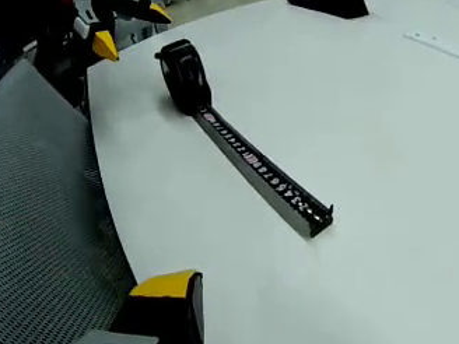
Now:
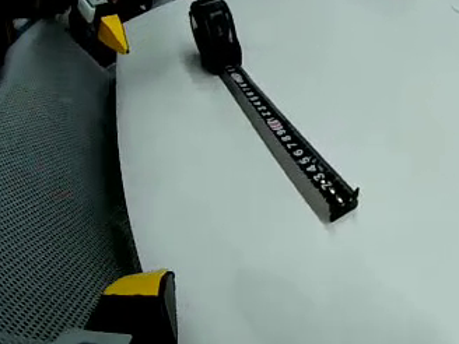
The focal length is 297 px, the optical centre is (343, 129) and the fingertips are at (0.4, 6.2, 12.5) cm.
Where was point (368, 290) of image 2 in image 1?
[352, 294]
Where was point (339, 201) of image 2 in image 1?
[317, 219]
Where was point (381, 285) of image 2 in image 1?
[363, 289]
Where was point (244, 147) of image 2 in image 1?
[222, 180]
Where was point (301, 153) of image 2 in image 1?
[277, 181]
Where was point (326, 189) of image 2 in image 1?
[304, 210]
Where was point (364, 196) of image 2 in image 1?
[338, 212]
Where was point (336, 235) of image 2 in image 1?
[317, 249]
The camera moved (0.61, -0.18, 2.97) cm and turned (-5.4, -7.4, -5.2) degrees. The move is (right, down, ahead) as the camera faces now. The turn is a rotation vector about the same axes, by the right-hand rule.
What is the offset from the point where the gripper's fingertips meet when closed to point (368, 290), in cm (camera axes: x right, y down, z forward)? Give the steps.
Match in image 1: (352, 294)
Lens distortion: too large to triangulate
Depth by eye: about 17.0 cm
Right of the camera: about 1.6 cm
Down from the camera: about 10.3 cm
Offset = (right, down, depth) - fingertips = (1.6, 10.3, 17.0) - (0.4, 6.2, 12.5) = (1.2, 4.1, 4.5) cm
Between the fingers? no
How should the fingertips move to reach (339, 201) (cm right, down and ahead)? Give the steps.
Match in image 1: (317, 219)
Lens distortion: too large to triangulate
Depth by eye: about 20.4 cm
Right of the camera = (x - centre x) * depth / focal length = (339 - 343) * 20.4 / 297 = -0.3 cm
Down from the camera = (y - centre y) * depth / focal length = (201 - 129) * 20.4 / 297 = 4.9 cm
Offset = (right, down, depth) - fingertips = (-0.3, 4.9, 20.4) - (0.4, 6.2, 12.5) = (-0.7, -1.3, 7.9) cm
Between the fingers? no
